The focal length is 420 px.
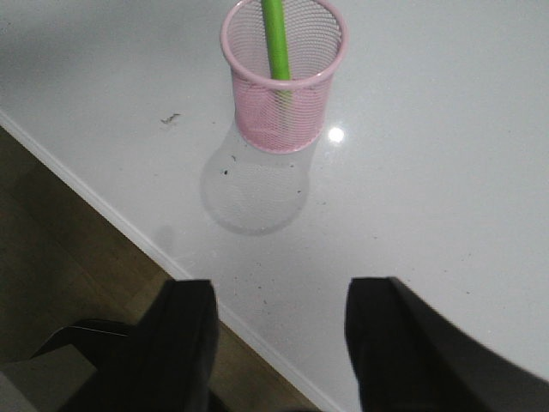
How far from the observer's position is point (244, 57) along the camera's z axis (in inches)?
13.30

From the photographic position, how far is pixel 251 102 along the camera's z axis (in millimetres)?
317

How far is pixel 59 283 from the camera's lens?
1.109m

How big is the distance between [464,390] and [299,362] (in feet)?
0.836

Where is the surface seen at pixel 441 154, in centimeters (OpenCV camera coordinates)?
(15.0, -3.6, 37.5)

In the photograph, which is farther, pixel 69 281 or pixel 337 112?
pixel 69 281

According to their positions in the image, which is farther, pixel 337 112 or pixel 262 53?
pixel 337 112

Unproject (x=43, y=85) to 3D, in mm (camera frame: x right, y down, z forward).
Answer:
(-215, -104, 401)

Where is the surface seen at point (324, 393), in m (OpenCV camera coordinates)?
(0.037, 0.139, 0.299)

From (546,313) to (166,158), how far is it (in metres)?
0.328

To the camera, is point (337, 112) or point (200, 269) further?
point (337, 112)

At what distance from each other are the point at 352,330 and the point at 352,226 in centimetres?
25.0

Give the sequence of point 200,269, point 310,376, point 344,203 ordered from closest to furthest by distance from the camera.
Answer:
point 310,376, point 200,269, point 344,203

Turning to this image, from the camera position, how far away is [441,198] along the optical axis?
14.13 inches

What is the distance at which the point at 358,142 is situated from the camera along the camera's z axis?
0.380 metres

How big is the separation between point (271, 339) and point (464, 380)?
25.7 cm

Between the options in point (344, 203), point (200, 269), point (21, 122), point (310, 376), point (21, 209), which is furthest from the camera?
point (21, 209)

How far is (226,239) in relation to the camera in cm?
34.3

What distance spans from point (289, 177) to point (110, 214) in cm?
15.3

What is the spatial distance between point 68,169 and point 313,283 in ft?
0.754

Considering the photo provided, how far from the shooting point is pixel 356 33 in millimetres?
431

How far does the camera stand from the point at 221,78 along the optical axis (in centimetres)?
40.7

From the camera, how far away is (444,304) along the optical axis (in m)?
0.324
